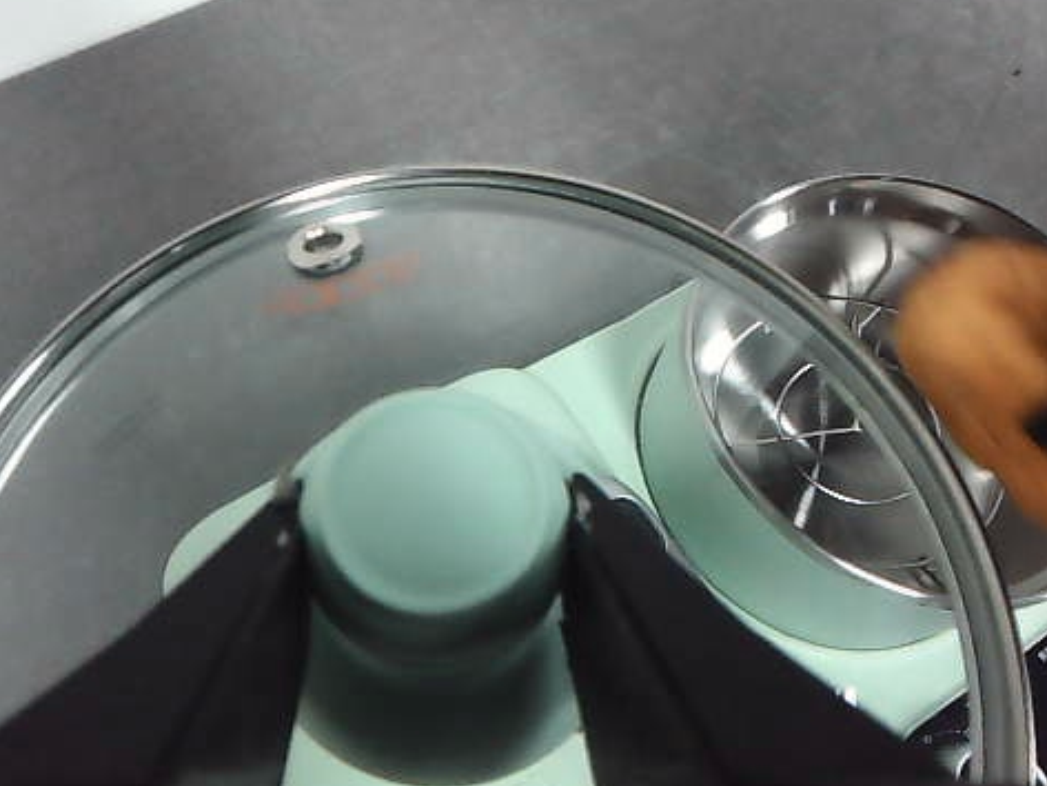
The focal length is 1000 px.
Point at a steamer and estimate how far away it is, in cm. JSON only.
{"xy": [819, 427], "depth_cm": 37.0}
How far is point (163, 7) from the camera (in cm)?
59.4
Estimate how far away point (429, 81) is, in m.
0.576
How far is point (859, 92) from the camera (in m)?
0.580
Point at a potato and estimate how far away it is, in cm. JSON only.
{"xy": [1019, 369], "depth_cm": 29.8}
